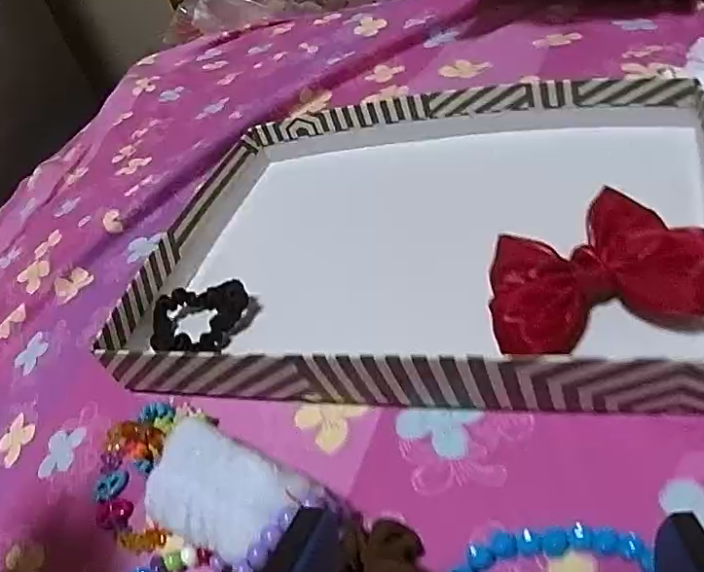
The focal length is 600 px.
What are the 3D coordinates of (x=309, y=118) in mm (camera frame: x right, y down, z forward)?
(-36, -125, 437)

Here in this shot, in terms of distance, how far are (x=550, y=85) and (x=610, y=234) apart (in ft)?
0.468

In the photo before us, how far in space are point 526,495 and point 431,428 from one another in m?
0.053

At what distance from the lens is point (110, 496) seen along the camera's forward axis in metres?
0.283

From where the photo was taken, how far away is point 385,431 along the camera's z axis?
0.252 meters

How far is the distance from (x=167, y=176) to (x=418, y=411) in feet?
1.181

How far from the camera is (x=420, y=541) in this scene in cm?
20.8

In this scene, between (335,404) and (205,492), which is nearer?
(205,492)

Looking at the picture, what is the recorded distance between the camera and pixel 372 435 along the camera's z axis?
25.3 centimetres

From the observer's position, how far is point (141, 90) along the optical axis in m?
0.794

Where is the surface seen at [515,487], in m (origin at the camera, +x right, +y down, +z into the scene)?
(0.060, 0.076, 0.209)

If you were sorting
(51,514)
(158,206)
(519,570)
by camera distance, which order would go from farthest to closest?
1. (158,206)
2. (51,514)
3. (519,570)

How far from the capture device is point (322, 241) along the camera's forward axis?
36.8 centimetres

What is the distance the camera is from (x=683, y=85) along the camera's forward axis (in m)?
0.313

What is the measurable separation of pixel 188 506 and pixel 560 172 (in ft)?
0.886

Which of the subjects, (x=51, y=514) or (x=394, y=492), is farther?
(x=51, y=514)

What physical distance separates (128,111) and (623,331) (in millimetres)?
741

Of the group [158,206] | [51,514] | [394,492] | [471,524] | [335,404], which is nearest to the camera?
[471,524]

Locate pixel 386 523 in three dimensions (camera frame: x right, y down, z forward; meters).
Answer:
(0.010, 0.086, 0.206)

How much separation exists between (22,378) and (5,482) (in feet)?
0.321

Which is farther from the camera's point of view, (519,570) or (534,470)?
(534,470)

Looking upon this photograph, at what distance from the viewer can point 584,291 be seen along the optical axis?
0.244 m

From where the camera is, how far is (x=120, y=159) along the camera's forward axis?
2.212ft
